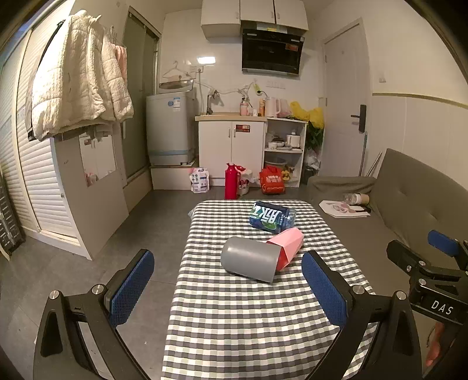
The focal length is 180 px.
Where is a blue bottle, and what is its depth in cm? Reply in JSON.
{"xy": [271, 216], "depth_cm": 43.3}
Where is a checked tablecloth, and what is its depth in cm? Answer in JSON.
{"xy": [234, 315], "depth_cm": 25.3}
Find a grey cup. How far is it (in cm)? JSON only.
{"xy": [249, 258], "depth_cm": 29.4}
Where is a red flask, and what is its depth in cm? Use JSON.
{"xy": [230, 181], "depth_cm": 167.6}
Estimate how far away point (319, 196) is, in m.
1.080
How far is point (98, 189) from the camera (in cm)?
102.8
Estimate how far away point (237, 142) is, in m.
1.873
